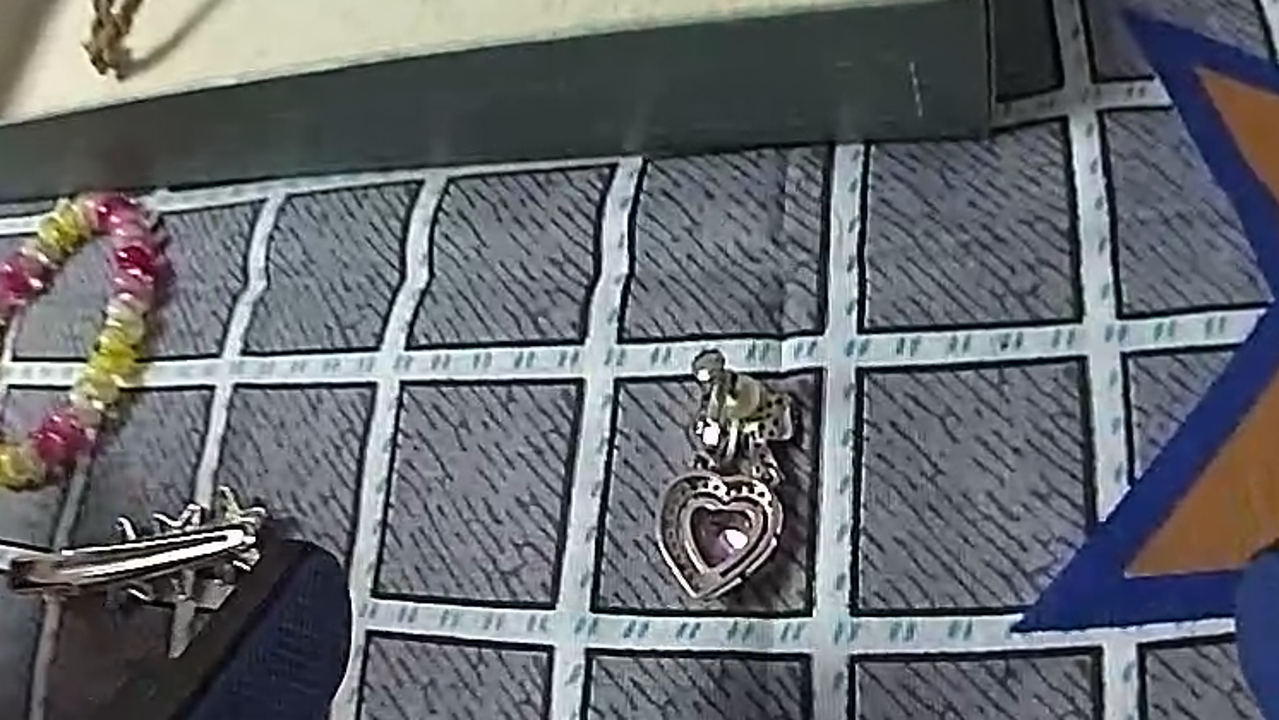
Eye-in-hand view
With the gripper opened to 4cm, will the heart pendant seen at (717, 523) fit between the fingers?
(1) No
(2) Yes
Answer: 2
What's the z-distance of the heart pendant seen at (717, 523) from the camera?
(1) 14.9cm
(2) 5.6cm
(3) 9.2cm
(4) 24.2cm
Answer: 1
